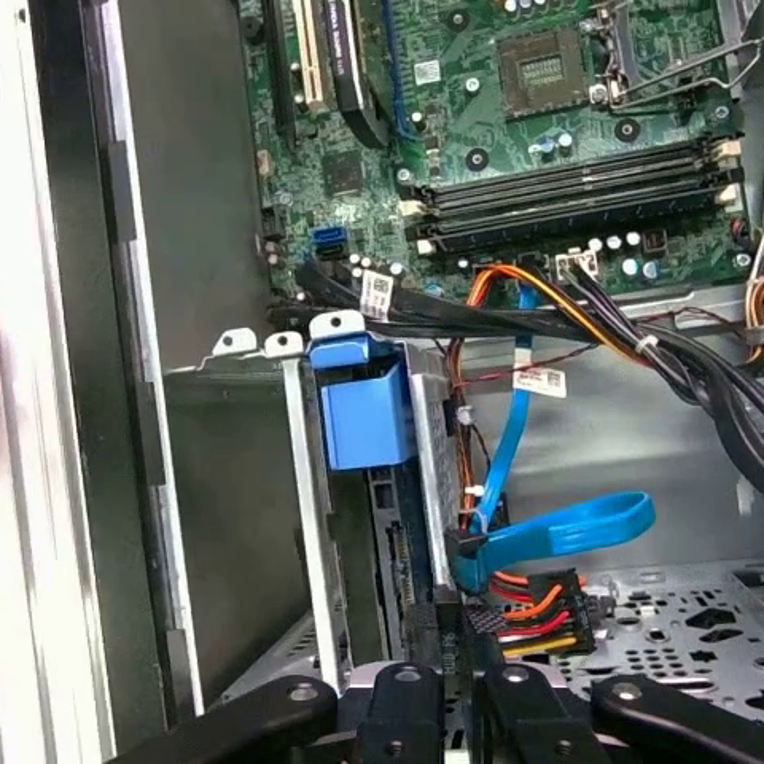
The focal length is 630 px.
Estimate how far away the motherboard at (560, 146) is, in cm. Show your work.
Actual size ~ 24.3 cm
Edge pixels: (256, 150), (739, 145)
Apparent size = sqrt((739 - 256)**2 + (150 - 145)**2) = 483 px
Depth = focal length * actual size / apparent size = 630 * 24.3 / 483 = 31.7 cm
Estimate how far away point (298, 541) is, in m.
0.338
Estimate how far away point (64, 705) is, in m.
0.395
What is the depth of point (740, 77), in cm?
28.2
